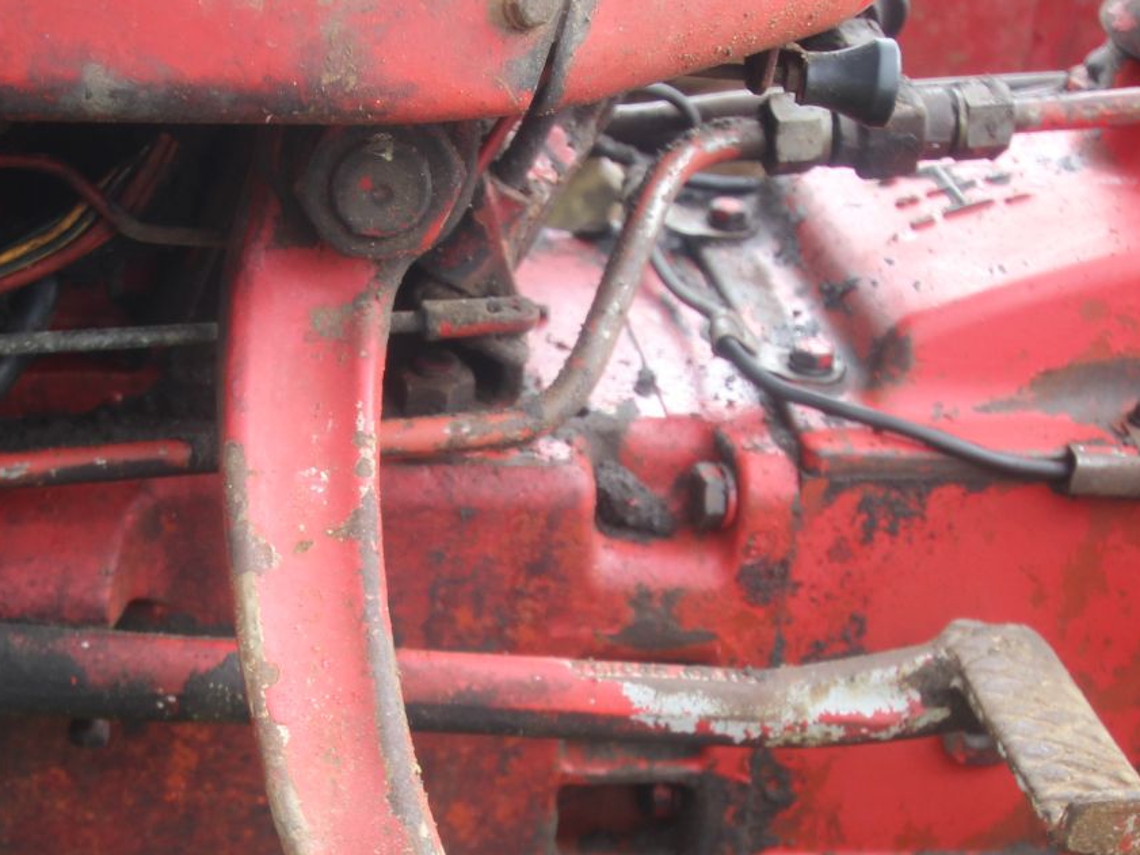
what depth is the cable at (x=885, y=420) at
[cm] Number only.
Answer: 87.5
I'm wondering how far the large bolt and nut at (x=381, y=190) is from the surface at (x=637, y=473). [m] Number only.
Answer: 0.195
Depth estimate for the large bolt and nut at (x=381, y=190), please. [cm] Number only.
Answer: 71.9
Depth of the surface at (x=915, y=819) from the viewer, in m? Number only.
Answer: 0.930
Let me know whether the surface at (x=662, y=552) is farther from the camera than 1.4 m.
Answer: no
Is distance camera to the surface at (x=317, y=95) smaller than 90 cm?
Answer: yes
